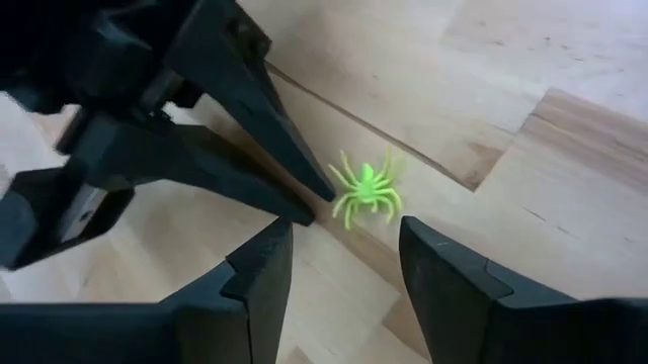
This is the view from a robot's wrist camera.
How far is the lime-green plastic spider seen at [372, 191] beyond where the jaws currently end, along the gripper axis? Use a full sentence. Moving straight along its axis, the tool tip reaches the level of the lime-green plastic spider seen at [372, 191] after 0.9 inches.
